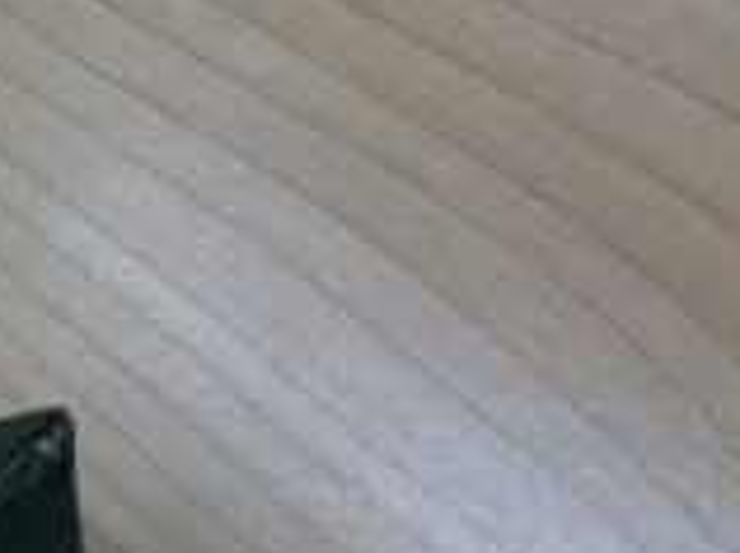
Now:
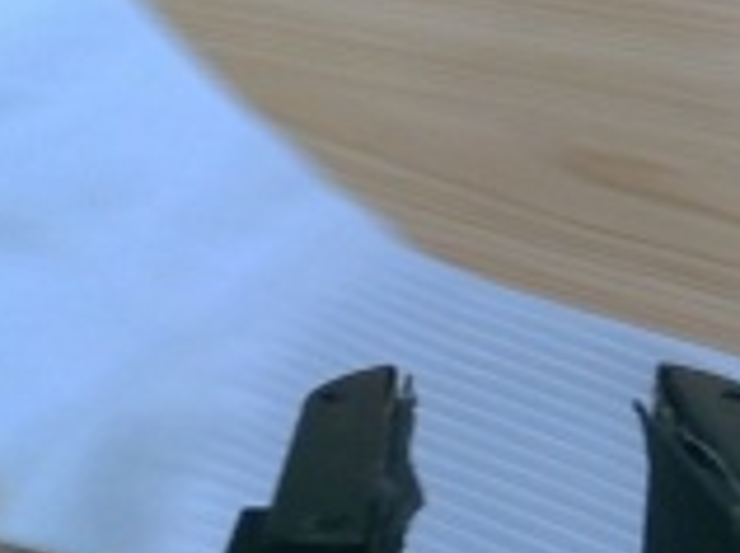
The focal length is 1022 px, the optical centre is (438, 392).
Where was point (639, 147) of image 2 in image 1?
out of view
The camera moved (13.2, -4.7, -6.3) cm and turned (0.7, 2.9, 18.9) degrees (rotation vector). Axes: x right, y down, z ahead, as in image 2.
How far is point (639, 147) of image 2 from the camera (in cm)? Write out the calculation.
Same point in image 1: out of view, so can't triangulate
Estimated depth ≈ 19.7 cm
